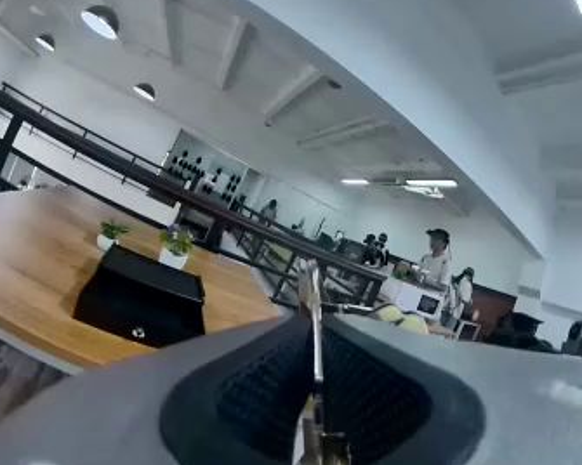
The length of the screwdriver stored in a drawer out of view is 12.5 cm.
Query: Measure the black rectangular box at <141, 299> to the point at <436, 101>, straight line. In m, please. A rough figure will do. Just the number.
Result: 2.3
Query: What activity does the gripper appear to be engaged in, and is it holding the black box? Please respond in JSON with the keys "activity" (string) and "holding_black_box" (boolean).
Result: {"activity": "positioned near a tabletop with a black box and potted plants", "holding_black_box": false}
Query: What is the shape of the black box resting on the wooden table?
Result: Rectangular
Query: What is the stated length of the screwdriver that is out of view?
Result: 12.5 cm
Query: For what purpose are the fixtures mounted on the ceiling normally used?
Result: Lighting the room
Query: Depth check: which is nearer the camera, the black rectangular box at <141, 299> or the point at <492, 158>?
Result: black rectangular box at <141, 299>
